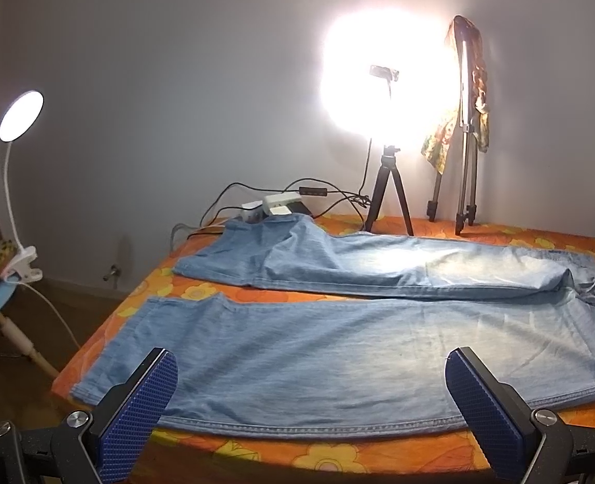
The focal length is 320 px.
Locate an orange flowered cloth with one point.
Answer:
(318,457)

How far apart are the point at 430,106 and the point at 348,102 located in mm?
186

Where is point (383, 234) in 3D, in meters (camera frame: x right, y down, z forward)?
(0.176, -0.016, 0.641)

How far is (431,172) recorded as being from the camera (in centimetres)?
69.3

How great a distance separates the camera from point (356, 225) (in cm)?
73.6

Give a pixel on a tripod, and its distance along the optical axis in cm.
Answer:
(380, 188), 64.1 cm

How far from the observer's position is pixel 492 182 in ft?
2.214

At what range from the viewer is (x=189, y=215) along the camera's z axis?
88.7cm

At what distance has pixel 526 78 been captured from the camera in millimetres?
538

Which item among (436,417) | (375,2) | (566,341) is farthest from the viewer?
(375,2)

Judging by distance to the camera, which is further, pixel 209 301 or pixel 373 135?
pixel 373 135

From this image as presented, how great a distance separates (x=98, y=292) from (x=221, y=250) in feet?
2.700

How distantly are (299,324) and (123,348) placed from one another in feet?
0.860

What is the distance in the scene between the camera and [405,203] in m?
0.641

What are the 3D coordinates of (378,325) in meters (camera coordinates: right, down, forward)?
(0.108, 0.112, 0.407)

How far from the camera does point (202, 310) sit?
1.499ft

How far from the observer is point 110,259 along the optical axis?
1.037 meters

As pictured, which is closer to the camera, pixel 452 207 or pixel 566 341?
pixel 566 341

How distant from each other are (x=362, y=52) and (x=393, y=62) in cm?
7.2
